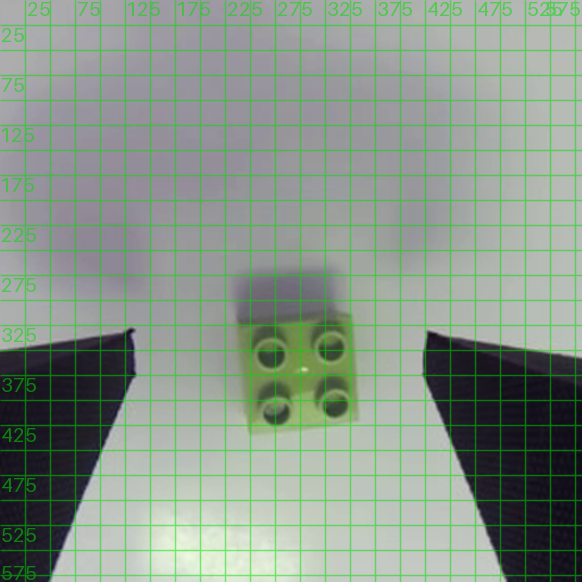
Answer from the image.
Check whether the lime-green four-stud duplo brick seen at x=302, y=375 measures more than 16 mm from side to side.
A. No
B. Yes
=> B
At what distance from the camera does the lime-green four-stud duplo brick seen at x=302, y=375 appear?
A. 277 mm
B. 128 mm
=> B
